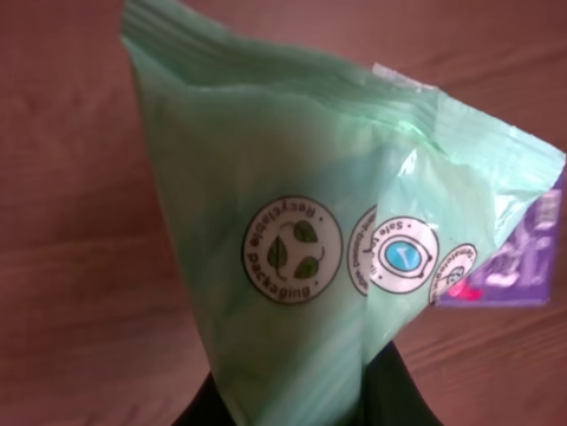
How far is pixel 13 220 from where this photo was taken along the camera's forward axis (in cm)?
33.8

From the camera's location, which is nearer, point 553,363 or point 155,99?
point 155,99

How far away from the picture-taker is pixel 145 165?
13.70 inches

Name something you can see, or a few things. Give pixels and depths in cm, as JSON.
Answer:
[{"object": "pale green plastic pouch", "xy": [320, 238], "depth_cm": 6.4}]

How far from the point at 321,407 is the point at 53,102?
14.21 inches

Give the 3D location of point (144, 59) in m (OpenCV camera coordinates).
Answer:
(-0.030, -0.034, 0.085)

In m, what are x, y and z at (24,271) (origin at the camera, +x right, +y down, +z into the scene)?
(-0.228, 0.052, 0.344)

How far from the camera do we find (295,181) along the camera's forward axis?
0.215ft

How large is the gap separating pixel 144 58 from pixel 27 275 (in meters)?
0.34

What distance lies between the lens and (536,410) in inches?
17.41

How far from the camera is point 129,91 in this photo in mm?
339

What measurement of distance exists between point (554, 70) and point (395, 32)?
0.605ft

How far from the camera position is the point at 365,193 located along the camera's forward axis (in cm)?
6.6

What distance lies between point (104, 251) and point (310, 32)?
0.28m

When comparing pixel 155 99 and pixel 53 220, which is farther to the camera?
pixel 53 220

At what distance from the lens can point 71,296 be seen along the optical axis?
35.3cm

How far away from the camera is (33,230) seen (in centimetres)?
34.1

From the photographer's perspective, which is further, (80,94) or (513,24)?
(513,24)
